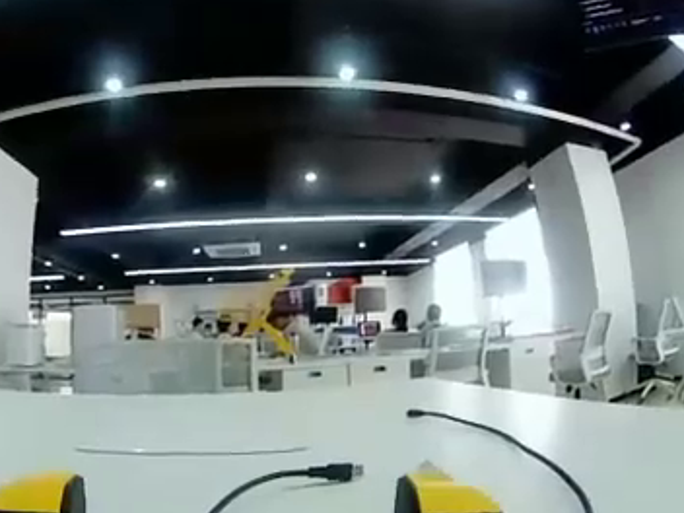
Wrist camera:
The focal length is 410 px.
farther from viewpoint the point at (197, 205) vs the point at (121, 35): the point at (197, 205)
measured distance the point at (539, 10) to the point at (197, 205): 4.46 m
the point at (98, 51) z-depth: 2.28 m
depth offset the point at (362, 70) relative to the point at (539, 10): 0.70 m
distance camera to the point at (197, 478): 0.35 m
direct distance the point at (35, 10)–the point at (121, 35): 0.64 m
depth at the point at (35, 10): 1.72 m
